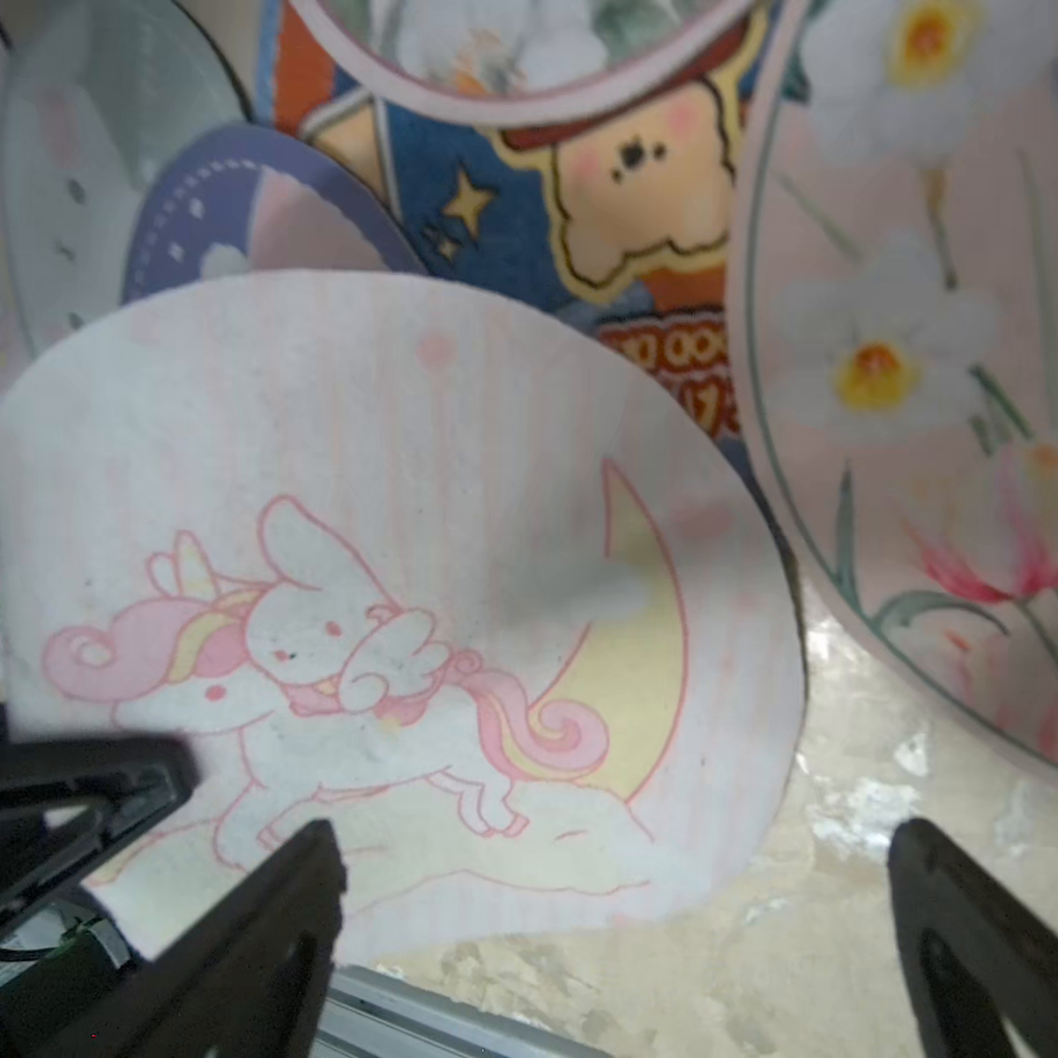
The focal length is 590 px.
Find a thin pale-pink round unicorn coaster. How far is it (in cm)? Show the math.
Position in the image: (377, 597)
Edges: (5, 660), (782, 550)
Apparent span = sqrt((782 - 5)^2 + (660 - 550)^2) = 785 px
Physical span: about 16.5 cm
Depth = focal length * physical span / apparent span = 590 * 16.5 / 785 = 12.4 cm
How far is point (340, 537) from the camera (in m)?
0.125
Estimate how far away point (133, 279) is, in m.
0.210
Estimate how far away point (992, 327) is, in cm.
9.6
